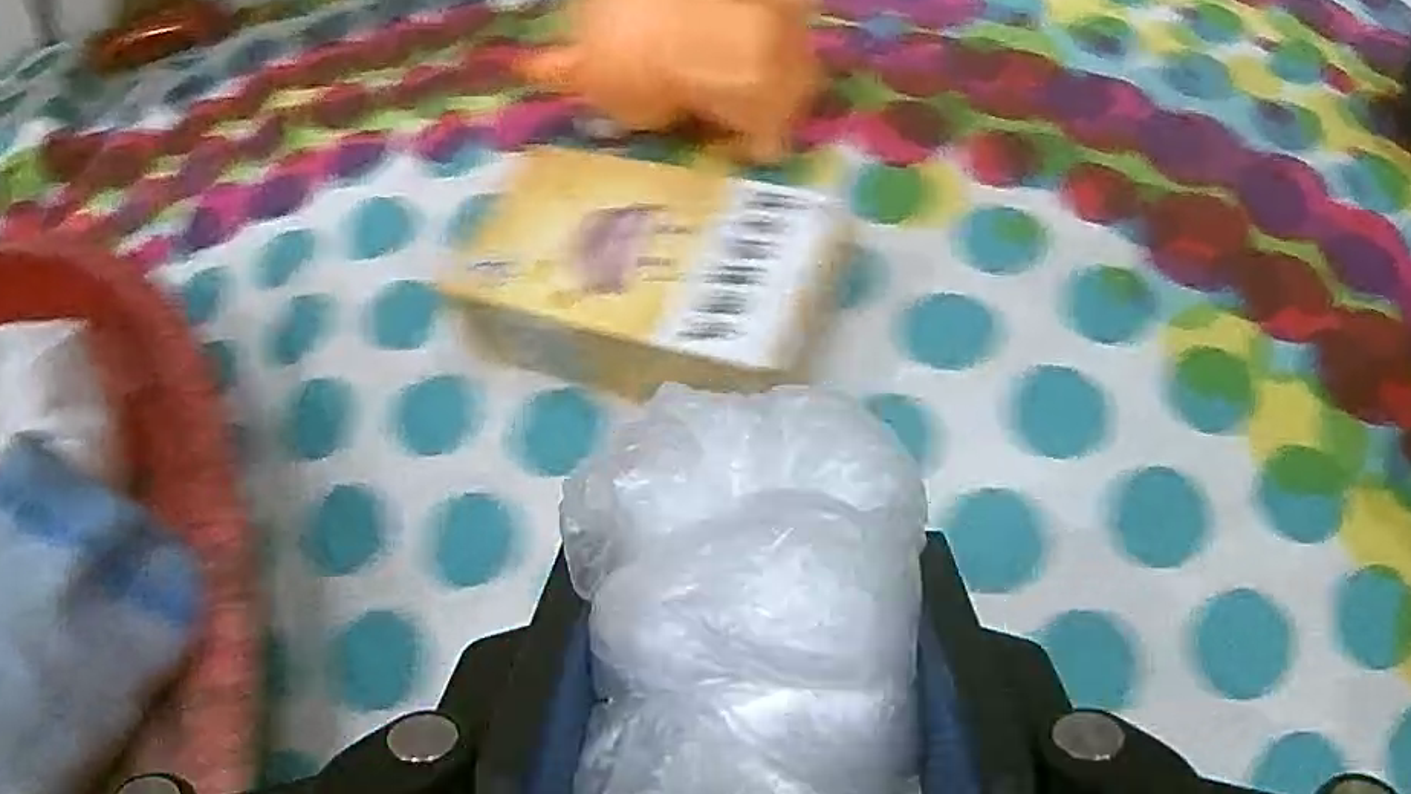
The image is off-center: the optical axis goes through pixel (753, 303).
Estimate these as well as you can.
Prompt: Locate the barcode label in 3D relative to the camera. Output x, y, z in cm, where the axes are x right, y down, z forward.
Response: [0.2, -1.5, 21.0]

